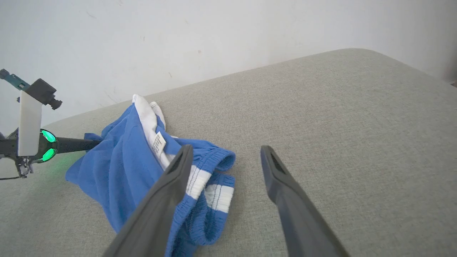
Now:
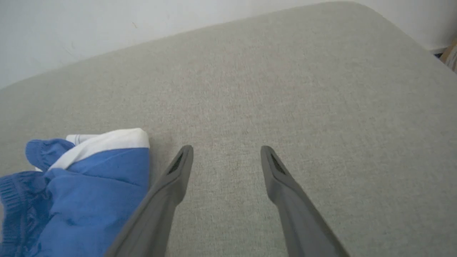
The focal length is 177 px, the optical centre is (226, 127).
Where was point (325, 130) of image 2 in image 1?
[364, 142]
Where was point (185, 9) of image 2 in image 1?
[214, 61]
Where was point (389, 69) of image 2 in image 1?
[409, 93]
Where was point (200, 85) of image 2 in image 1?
[239, 113]
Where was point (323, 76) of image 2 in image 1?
[350, 100]
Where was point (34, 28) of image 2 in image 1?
[85, 76]
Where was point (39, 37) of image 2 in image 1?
[88, 84]
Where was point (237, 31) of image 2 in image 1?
[263, 73]
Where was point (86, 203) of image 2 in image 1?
hidden
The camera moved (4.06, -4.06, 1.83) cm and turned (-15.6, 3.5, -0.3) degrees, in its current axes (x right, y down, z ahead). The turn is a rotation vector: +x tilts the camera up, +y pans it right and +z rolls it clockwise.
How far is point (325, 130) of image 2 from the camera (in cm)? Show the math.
In image 1: (364, 142)
Lens distortion: small
Corrected for the turn = (364, 142) rotated by (15.6, -3.5, 0.3) degrees = (349, 94)
Shift in y = 94 - 130 = -36 px
Pixels from centre = 94 - 127 = -33 px
Depth = (focal length · move down - pixels from centre · move ahead) / shift = (177 · (-4.06) - (-33) · 1.83) / (-36) = (-718.62 - (-60.39)) / (-36) = -658.23 / (-36) = 18.3 cm
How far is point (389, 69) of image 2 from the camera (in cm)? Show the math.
In image 1: (409, 93)
Lens distortion: too large to triangulate
Depth ≈ 22.5 cm
